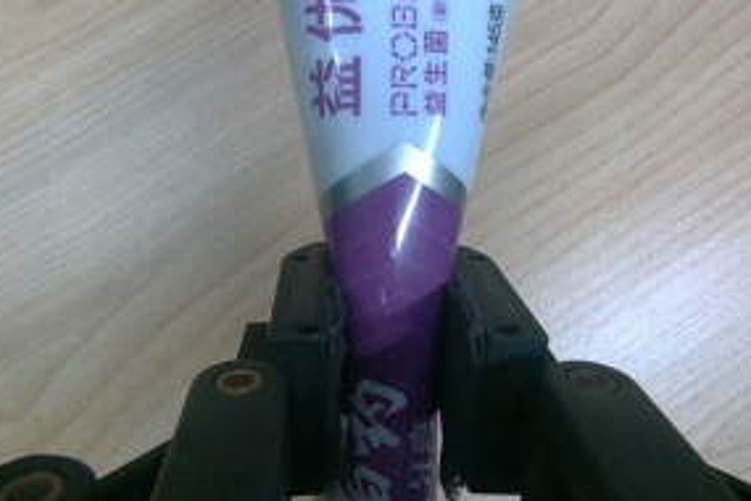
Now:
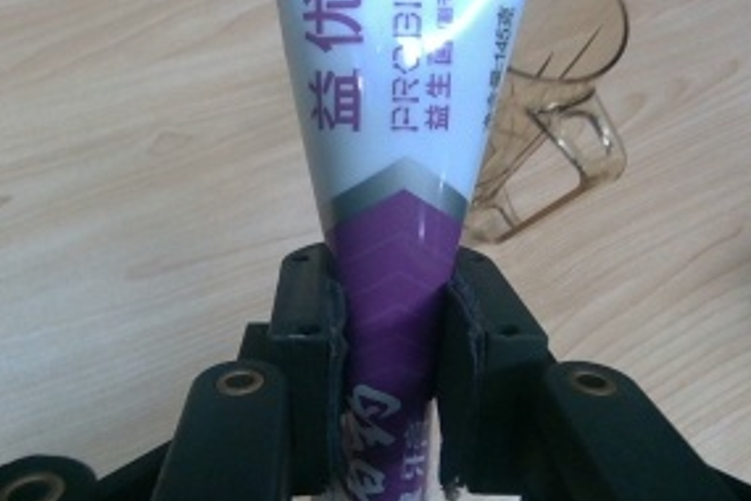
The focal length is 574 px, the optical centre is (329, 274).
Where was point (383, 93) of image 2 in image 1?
moved
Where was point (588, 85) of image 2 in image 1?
out of view
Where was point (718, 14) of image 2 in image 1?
out of view
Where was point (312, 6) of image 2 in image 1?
moved
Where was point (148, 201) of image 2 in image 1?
out of view
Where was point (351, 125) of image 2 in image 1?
moved
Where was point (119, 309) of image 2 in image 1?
[37, 51]
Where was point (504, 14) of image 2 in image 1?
moved
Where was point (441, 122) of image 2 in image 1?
moved
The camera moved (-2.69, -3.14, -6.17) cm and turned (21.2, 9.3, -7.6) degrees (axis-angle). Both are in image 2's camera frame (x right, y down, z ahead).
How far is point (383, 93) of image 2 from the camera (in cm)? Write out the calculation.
Same point in image 1: it moved, so can't triangulate
Depth by eye ≈ 7.5 cm
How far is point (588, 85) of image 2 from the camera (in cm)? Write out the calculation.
Same point in image 1: out of view, so can't triangulate
Depth by eye ≈ 20.4 cm
